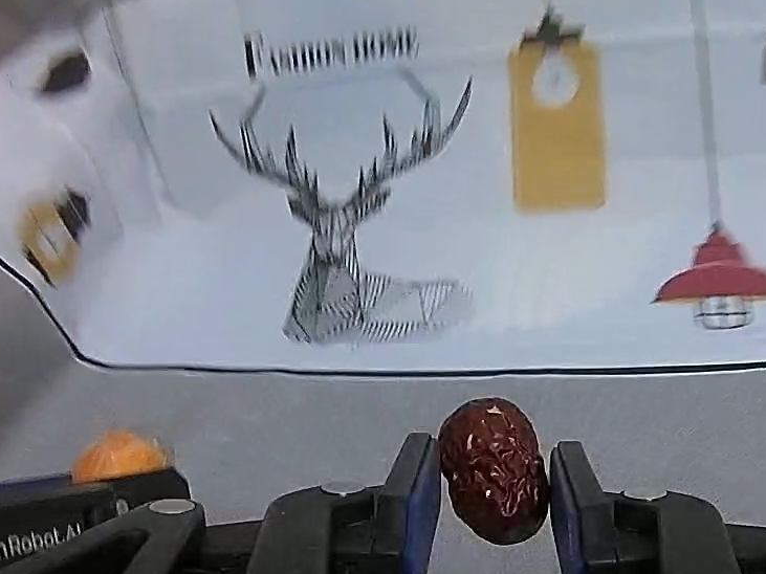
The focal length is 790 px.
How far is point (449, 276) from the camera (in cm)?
51.0
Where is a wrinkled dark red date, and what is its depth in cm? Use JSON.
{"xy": [494, 470], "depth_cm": 13.4}
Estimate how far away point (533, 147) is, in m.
0.51
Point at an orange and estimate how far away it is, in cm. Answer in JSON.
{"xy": [118, 455], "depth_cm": 23.5}
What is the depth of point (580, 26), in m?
0.50
